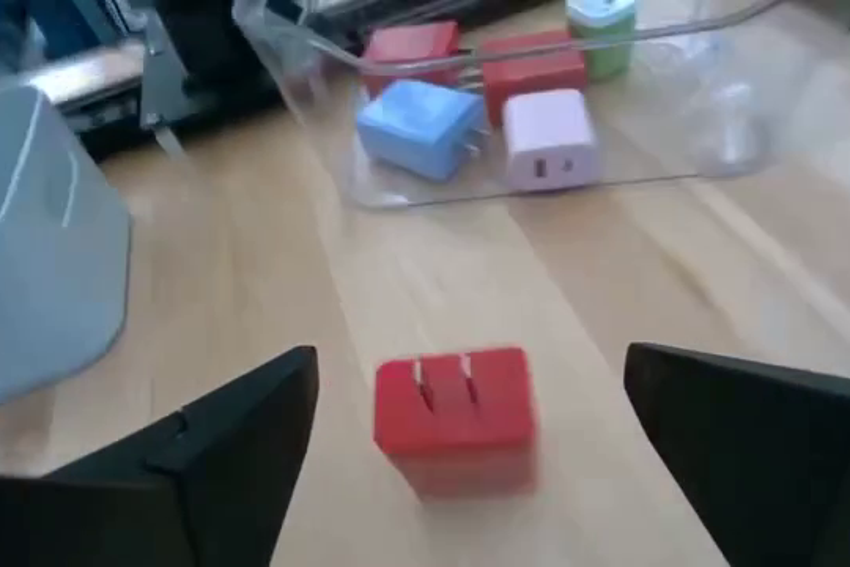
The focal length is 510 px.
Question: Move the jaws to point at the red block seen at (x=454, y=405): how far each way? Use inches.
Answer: 0.2 left and 1.1 down

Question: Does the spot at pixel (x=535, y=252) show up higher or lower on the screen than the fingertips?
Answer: higher

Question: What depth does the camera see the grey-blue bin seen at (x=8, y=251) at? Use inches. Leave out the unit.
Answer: 7.7

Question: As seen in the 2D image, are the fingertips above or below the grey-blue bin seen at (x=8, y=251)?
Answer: below

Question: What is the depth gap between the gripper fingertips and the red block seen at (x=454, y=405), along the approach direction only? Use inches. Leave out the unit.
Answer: 1.1

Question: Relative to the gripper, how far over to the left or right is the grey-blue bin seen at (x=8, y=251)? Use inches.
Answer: 6.9 left

